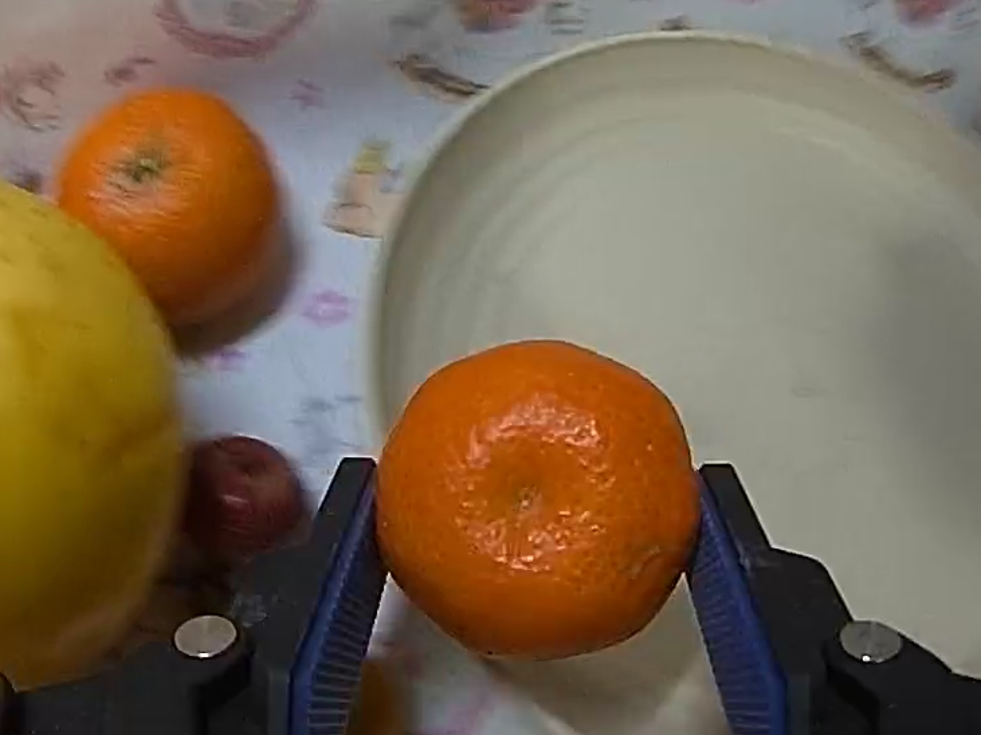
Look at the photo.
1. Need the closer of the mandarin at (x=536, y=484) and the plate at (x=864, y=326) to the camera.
mandarin
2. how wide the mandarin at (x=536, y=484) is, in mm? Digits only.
42
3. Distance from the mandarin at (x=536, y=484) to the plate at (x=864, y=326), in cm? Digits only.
12.7
